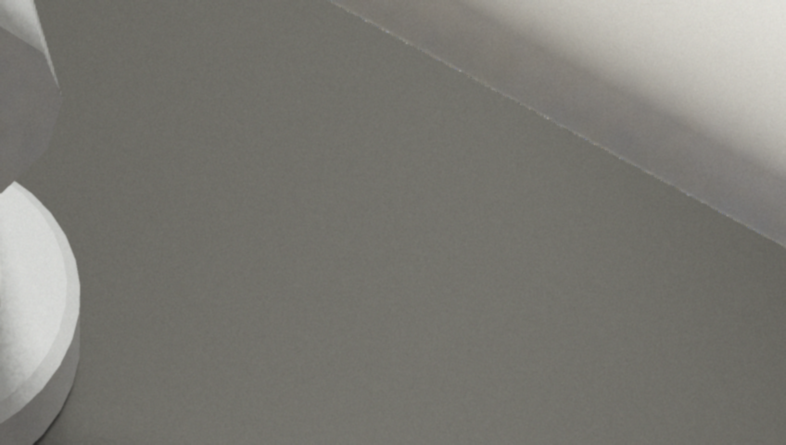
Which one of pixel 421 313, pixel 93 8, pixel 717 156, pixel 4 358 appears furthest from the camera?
pixel 93 8

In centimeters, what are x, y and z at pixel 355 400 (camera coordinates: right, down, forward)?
(-1.2, 5.7, 65.9)

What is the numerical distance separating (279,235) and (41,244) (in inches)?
3.57

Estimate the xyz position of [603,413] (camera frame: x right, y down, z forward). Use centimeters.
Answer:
(6.9, 6.3, 66.8)

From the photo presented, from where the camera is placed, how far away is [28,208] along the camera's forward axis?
0.645 m

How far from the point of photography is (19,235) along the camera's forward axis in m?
0.638

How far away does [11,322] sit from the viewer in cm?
62.0

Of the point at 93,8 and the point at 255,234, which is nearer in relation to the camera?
the point at 255,234

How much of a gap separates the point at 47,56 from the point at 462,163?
0.823 ft

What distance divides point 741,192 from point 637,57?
0.120 feet

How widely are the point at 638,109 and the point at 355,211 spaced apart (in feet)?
1.135

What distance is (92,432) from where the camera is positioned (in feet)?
2.102

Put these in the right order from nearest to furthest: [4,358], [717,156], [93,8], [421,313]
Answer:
1. [717,156]
2. [4,358]
3. [421,313]
4. [93,8]

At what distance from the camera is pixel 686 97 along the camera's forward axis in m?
0.358

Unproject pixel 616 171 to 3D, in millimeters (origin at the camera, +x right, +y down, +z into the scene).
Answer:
(80, -18, 727)

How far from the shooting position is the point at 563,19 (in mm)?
352

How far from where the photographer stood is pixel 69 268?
0.635 metres

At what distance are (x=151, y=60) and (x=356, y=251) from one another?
107 millimetres

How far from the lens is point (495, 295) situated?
69.0 centimetres

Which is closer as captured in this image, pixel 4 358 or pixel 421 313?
pixel 4 358

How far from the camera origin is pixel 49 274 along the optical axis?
2.071 ft

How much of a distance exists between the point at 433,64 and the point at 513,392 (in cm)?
13.9

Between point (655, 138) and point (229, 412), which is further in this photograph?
point (229, 412)
